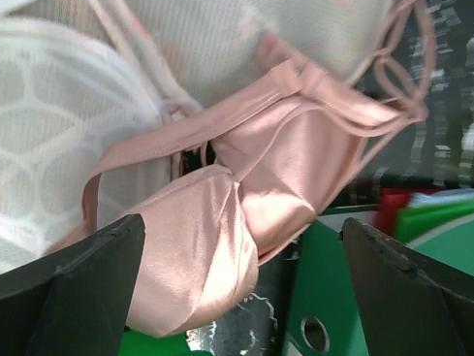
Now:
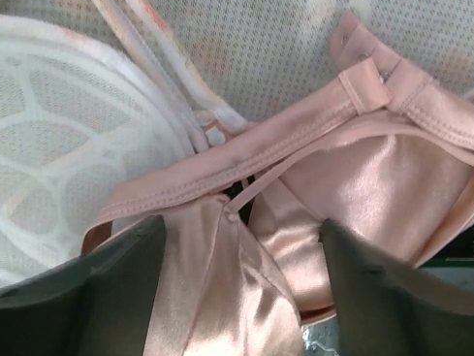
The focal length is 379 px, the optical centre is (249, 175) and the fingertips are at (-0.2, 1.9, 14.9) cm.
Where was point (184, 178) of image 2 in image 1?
[168, 139]
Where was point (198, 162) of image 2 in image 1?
[178, 127]
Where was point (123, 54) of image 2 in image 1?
[117, 52]
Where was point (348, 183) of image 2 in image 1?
[280, 144]
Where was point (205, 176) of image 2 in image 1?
[184, 136]
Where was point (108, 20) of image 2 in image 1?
[105, 27]
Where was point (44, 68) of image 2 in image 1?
[49, 61]
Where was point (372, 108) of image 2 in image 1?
[291, 93]
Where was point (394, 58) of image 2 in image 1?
[304, 60]
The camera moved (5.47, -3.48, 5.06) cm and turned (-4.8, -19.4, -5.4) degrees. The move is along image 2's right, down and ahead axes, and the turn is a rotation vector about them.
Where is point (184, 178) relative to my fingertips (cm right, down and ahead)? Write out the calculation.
In image 1: (168, 139)
Lens distortion: small
Without the rotation = (168, 139) rotated by (4.8, 19.4, 5.4) degrees = (303, 106)
Shift in x = 303 - 184 = 119 px
Pixels from centre = 303 - 249 = 54 px
Depth = (focal length * move right - pixels from centre * move ahead) / shift = (379 * 5.47 - 54 * 5.06) / 119 = (2073.13 - 273.24) / 119 = 1799.89 / 119 = 15.1 cm
Right of the camera = (x - centre x) * depth / focal length = (184 - 249) * 15.1 / 379 = -2.6 cm
Down from the camera = (y - centre y) * depth / focal length = (178 - 175) * 15.1 / 379 = 0.1 cm
Offset = (right, down, depth) - fingertips = (-2.6, 0.1, 15.1) - (-0.2, 1.9, 14.9) = (-2.4, -1.8, 0.2) cm
If I closed now, would that point be between the fingertips? maybe
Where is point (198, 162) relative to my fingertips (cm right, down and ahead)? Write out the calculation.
In image 1: (178, 127)
Lens distortion: small
Without the rotation = (178, 127) rotated by (4.8, 19.4, 5.4) degrees = (314, 94)
Shift in x = 314 - 198 = 116 px
Pixels from centre = 314 - 249 = 65 px
Depth = (focal length * move right - pixels from centre * move ahead) / shift = (379 * 5.47 - 65 * 5.06) / 116 = (2073.13 - 328.9) / 116 = 1744.23 / 116 = 15.0 cm
Right of the camera = (x - centre x) * depth / focal length = (198 - 249) * 15.0 / 379 = -2.0 cm
Down from the camera = (y - centre y) * depth / focal length = (162 - 175) * 15.0 / 379 = -0.5 cm
Offset = (right, down, depth) - fingertips = (-2.0, -0.5, 15.0) - (-0.2, 1.9, 14.9) = (-1.8, -2.4, 0.1) cm
If I closed now, would that point be between the fingertips? no
